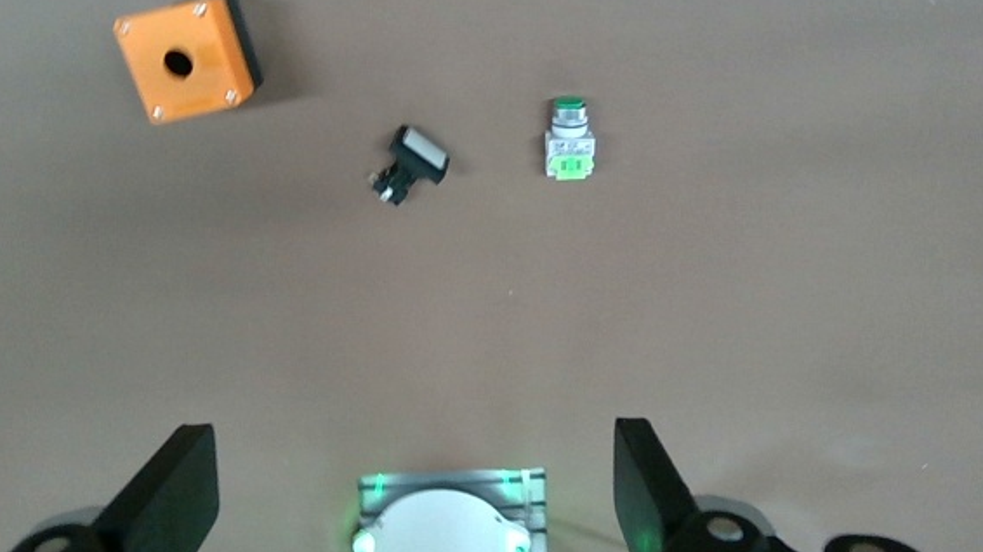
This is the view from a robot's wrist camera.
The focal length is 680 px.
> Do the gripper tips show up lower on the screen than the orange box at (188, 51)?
yes
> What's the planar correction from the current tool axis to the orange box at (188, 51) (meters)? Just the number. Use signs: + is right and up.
(-0.186, 0.126)
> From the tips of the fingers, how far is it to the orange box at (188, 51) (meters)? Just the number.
0.398
